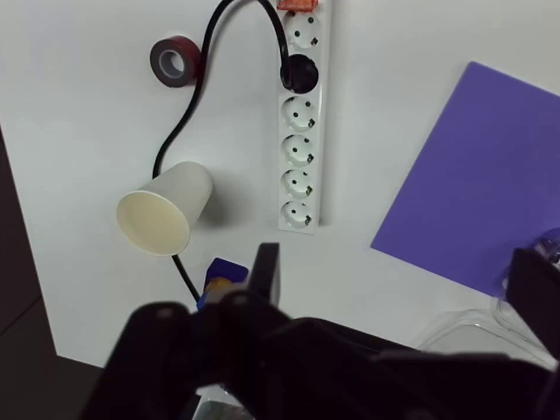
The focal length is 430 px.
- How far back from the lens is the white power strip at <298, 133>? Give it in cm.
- 46.7 cm from the camera.
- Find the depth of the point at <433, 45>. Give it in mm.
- 425 mm.
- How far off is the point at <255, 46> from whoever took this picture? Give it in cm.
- Approximately 47.4 cm.
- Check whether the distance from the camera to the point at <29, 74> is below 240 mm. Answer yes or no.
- no
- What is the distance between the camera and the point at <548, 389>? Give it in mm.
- Close to 72 mm.
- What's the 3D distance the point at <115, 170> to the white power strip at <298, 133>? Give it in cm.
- About 28.8 cm, straight-line.
